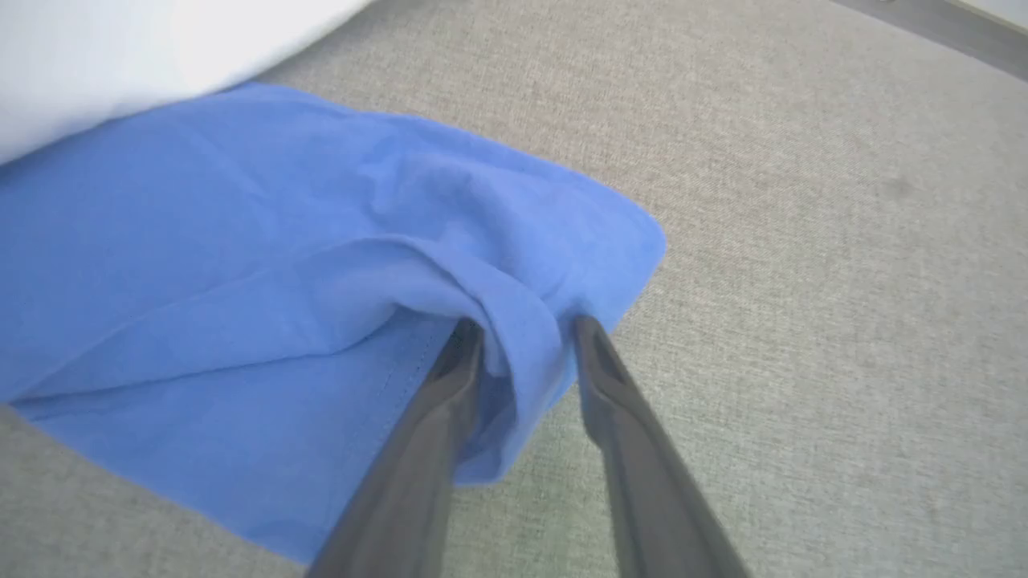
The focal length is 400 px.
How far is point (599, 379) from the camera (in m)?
0.09
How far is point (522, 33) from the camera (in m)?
0.17
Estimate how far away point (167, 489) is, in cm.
10.5
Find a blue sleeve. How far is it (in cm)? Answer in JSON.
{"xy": [282, 241], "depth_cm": 12.5}
